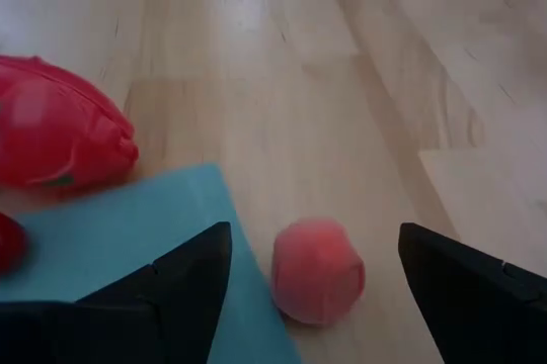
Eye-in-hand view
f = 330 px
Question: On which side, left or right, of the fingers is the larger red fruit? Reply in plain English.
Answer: Should be left.

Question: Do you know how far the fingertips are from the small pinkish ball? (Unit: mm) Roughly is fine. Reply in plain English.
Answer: Roughly 14 millimeters.

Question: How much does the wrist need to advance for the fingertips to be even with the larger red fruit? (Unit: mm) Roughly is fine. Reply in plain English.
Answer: Approx. 5 millimeters.

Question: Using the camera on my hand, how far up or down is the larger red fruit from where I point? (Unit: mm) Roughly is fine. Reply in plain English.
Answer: Move 35 millimeters up.

